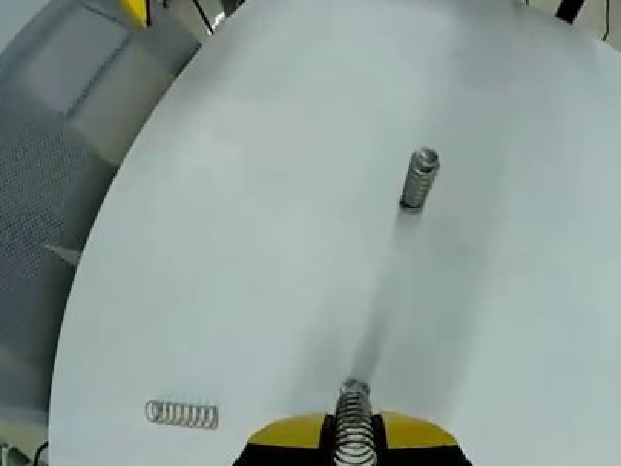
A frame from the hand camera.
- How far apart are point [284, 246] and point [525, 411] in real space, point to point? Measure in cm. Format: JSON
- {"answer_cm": 19.3}
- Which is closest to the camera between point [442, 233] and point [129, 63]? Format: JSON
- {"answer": "point [442, 233]"}
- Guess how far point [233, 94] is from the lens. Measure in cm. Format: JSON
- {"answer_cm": 27.0}
